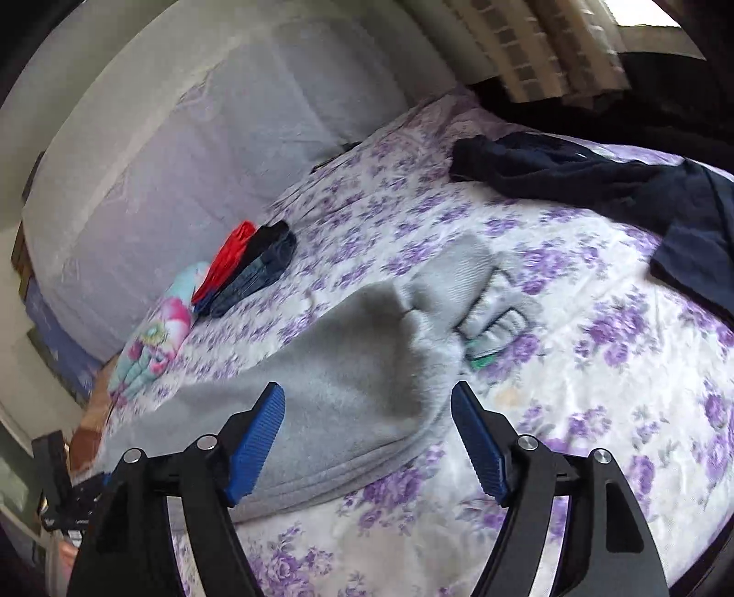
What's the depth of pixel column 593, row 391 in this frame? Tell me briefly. It's about 10.6 centimeters away.
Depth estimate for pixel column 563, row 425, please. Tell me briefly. Maybe 10.6 centimeters.
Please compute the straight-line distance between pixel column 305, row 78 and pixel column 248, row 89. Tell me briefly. Just about 17.4 centimeters.
